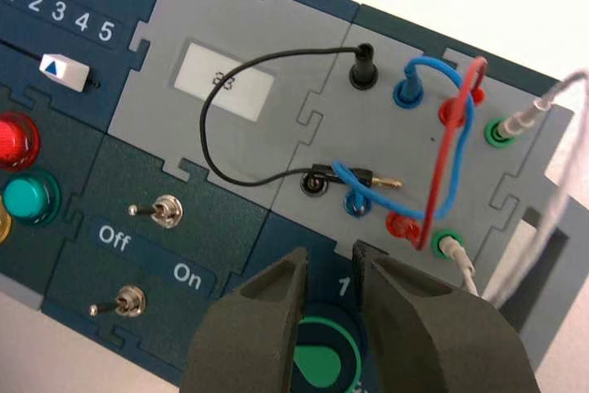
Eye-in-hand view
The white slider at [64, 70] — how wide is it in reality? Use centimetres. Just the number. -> 1.4
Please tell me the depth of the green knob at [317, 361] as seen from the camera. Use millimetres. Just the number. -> 154
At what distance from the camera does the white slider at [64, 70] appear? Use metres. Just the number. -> 0.173
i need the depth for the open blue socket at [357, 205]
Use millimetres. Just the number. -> 168
